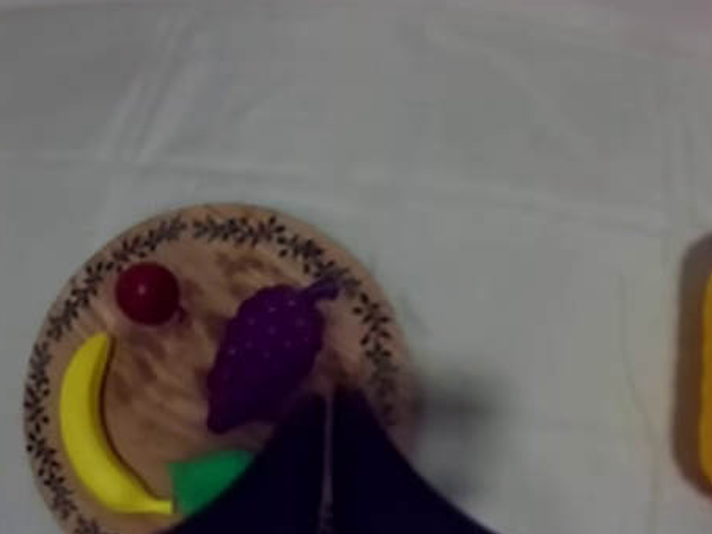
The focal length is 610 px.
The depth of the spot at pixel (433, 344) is 0.434 m.
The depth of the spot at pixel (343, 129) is 0.505 m.
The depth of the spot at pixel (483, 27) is 0.537 m.
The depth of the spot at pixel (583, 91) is 0.504 m.
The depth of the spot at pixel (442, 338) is 0.435 m.
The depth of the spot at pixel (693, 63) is 0.511 m.
